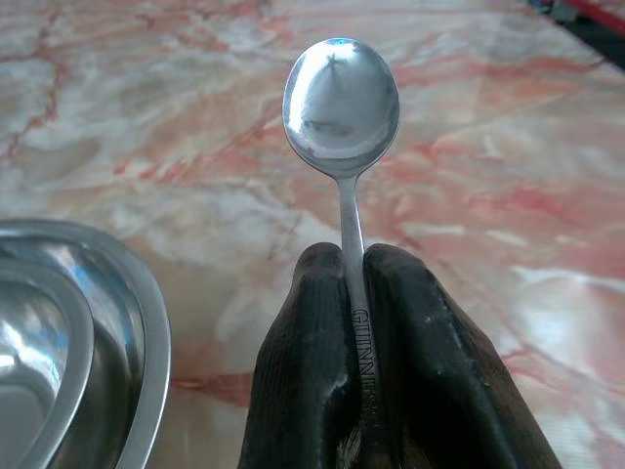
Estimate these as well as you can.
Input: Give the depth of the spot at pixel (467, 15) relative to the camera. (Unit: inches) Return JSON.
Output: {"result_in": 22.0}
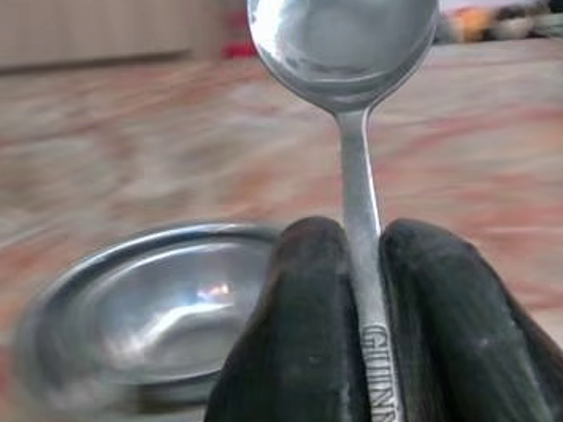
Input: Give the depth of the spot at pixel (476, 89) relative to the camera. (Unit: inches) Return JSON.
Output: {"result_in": 31.2}
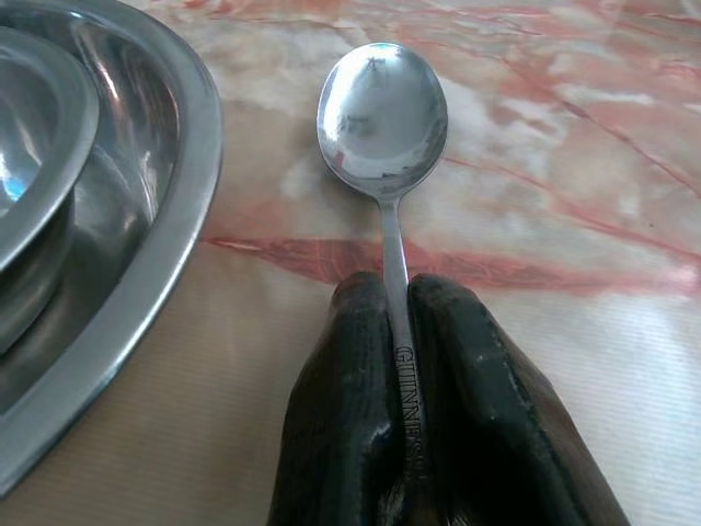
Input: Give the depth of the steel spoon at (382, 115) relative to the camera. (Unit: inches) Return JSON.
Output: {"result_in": 5.6}
